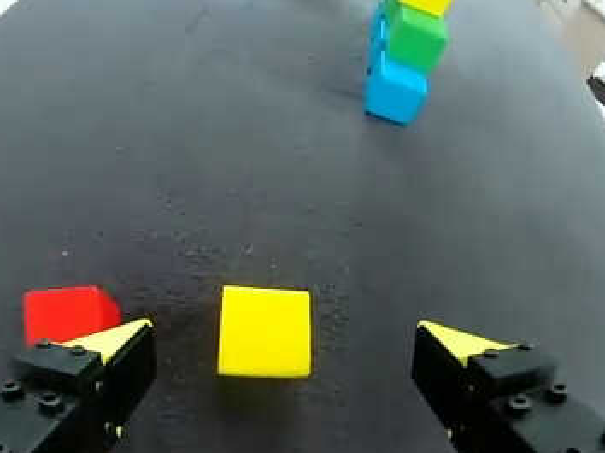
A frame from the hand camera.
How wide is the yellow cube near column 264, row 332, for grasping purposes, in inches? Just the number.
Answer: 1.2
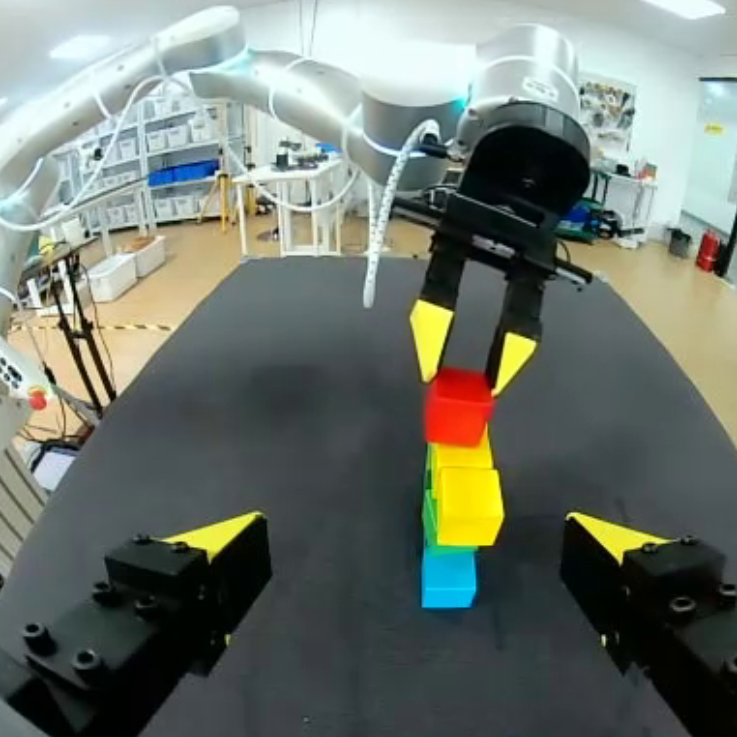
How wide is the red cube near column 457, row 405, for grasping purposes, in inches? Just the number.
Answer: 1.3
